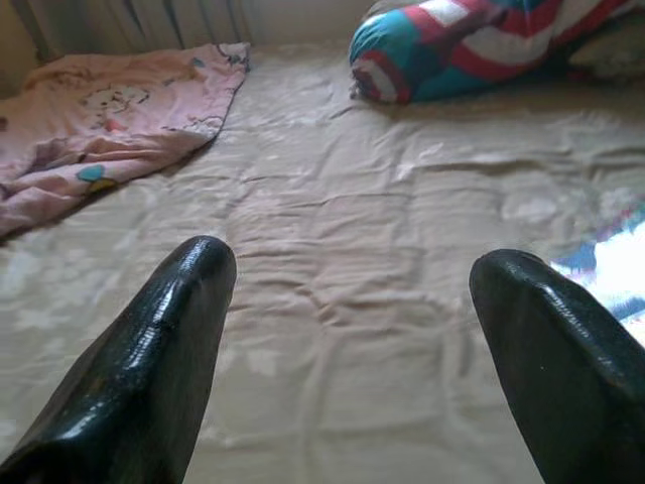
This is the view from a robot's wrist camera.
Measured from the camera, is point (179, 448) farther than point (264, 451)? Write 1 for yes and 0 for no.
0
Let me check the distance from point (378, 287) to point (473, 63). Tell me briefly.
About 23.4 inches.
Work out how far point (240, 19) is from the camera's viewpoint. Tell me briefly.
Close to 53.3 inches.
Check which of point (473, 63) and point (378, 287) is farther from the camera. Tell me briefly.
Point (473, 63), by depth.
